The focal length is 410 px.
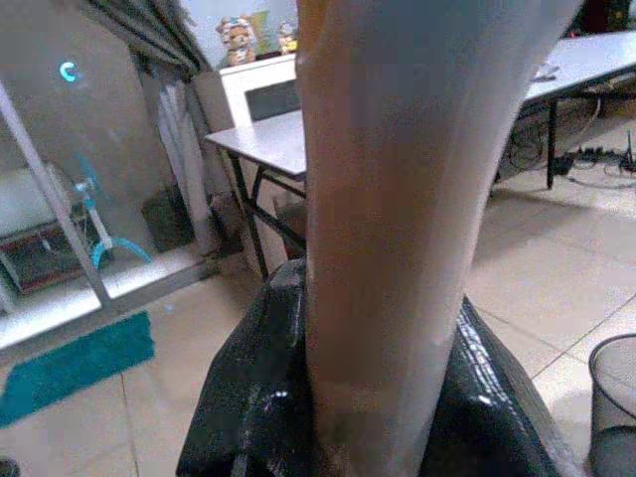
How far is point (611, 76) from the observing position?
0.927 m

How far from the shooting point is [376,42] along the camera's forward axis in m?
0.052

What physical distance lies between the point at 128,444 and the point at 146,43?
113.4cm

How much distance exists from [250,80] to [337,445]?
4.037ft

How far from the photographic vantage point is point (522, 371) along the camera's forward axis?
6.8 cm

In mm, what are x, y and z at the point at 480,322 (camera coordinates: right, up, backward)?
(28, -15, -72)

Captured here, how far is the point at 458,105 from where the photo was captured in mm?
56

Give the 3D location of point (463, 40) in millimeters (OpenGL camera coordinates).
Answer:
(18, 26, -52)

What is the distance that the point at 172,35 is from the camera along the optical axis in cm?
127.5

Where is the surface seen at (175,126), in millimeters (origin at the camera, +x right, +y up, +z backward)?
(-501, 386, -1388)

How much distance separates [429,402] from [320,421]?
0.054 ft

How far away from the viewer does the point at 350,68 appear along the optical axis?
5.5 cm

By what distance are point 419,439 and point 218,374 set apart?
32 mm

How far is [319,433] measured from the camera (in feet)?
0.200

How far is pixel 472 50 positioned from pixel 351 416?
0.053 metres

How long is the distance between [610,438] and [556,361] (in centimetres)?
29.2

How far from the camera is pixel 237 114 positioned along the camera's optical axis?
1.170 meters

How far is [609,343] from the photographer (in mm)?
764
